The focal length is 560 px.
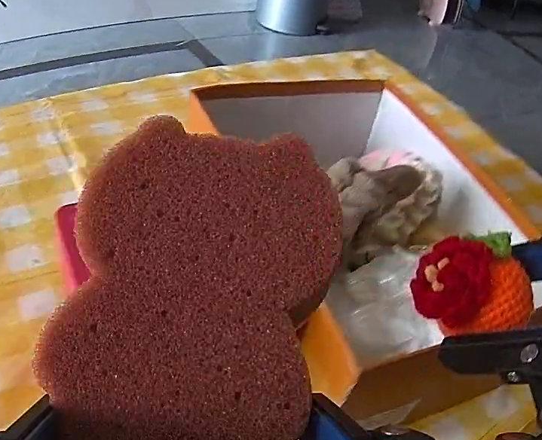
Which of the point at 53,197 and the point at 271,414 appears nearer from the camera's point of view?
the point at 271,414

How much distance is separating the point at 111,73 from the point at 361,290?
51.72 inches

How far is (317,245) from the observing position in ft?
0.44

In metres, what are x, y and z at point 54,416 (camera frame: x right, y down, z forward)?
(-0.047, 0.043, 0.112)

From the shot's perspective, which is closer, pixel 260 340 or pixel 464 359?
pixel 260 340

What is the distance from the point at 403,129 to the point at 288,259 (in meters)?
0.45

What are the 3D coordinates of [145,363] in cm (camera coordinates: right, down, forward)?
(-2.7, 3.1, 11.8)

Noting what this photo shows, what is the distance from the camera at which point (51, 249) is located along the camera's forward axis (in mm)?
442

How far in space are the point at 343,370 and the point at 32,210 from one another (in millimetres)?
320

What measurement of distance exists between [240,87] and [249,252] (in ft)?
1.23

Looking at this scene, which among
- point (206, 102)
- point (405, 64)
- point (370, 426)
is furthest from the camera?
point (405, 64)

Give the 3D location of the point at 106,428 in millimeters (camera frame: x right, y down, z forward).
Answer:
(-35, 45, 113)

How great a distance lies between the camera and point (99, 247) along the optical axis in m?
0.13

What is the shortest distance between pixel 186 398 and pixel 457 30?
2520 millimetres

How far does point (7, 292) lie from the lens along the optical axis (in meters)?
0.40

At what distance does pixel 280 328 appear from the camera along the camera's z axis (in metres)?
0.12

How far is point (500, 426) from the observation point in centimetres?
39.1

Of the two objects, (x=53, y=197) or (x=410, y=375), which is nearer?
(x=410, y=375)

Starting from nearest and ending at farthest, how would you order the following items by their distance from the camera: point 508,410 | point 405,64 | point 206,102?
1. point 508,410
2. point 206,102
3. point 405,64

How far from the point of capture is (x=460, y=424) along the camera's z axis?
0.39m

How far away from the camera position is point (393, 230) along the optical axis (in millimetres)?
418

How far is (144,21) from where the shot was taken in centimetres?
180.4

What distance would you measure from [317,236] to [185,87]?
0.58m
